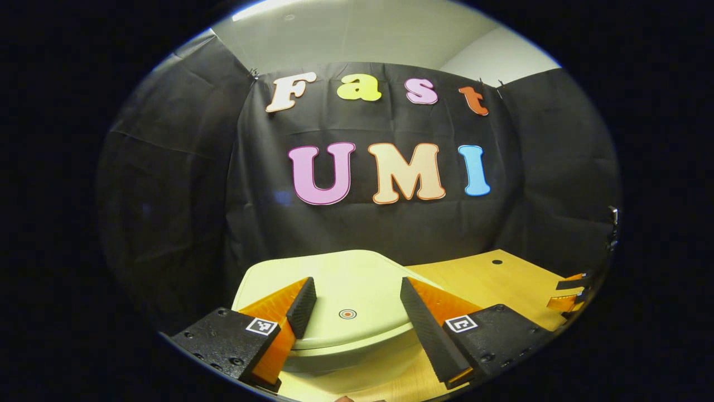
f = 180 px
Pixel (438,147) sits 0.736 meters from the camera.
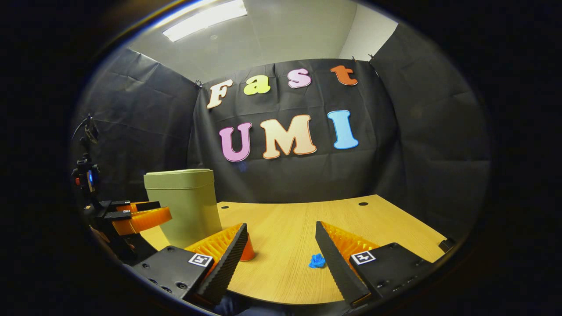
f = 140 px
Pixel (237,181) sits 0.964 meters from the camera.
